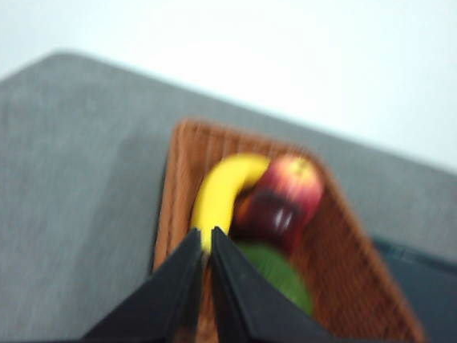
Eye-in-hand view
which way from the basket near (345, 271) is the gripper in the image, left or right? left
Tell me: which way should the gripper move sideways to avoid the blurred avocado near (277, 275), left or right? left
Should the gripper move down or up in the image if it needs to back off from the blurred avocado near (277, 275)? up
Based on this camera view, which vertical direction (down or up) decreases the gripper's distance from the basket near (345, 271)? down
